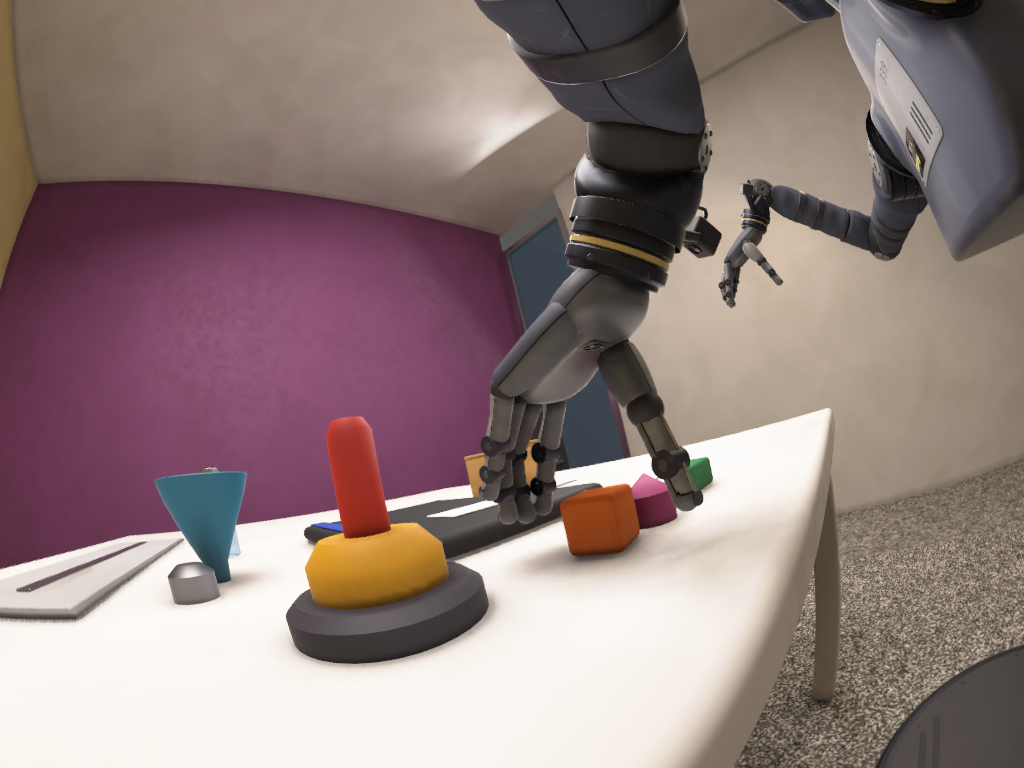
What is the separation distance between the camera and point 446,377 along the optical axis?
2889 millimetres

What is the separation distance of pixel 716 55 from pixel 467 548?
3.134 metres

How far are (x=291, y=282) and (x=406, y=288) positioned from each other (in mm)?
899

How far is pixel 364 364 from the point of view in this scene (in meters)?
2.478

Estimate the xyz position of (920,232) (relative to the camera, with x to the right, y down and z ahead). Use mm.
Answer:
(2210, -820, 1157)

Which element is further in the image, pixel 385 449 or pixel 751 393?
pixel 385 449

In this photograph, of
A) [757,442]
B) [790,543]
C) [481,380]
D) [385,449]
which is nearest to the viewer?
[790,543]

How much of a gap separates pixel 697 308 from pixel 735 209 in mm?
707

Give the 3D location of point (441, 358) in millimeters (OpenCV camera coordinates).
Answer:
(-531, -192, 2907)

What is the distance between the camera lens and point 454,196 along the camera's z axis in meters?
3.021

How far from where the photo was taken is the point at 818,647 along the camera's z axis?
55.5cm

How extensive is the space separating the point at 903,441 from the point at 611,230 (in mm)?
2385

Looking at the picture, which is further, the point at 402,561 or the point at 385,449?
the point at 385,449

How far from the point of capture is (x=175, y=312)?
1.686 meters

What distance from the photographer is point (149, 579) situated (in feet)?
0.851

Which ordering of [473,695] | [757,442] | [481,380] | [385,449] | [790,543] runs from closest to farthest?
1. [473,695]
2. [790,543]
3. [757,442]
4. [385,449]
5. [481,380]

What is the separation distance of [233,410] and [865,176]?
12.707ft

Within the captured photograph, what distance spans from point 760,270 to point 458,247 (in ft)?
8.156

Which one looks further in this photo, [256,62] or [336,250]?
[336,250]

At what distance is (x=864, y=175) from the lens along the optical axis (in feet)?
4.432

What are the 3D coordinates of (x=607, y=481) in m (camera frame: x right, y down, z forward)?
(0.155, 0.158, 0.608)

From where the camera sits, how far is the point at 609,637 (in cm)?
11.9

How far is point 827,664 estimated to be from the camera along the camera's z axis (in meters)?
0.526
